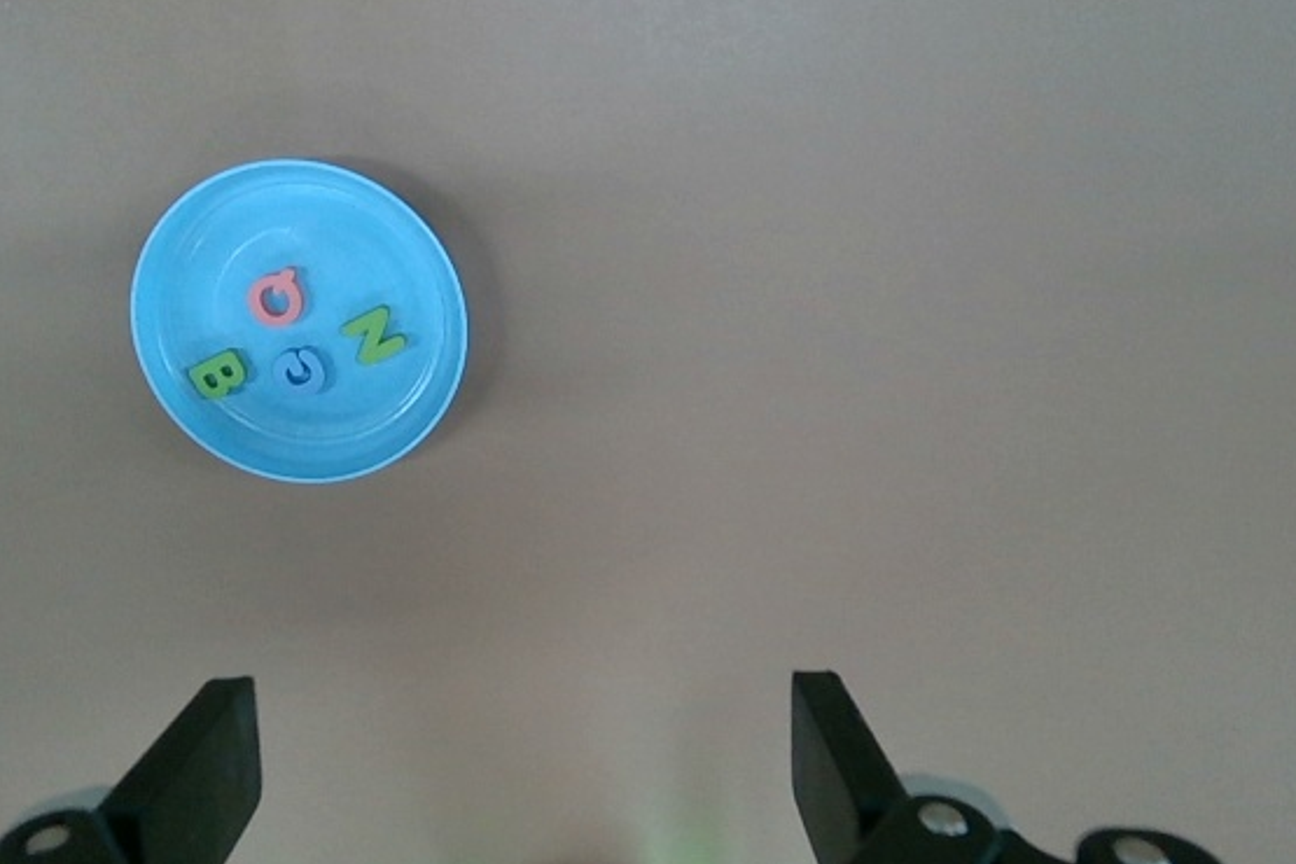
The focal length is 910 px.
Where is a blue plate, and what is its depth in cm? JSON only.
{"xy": [302, 323], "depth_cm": 55.6}
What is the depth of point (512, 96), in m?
0.527
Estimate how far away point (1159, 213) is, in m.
0.557
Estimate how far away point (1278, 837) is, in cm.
70.0
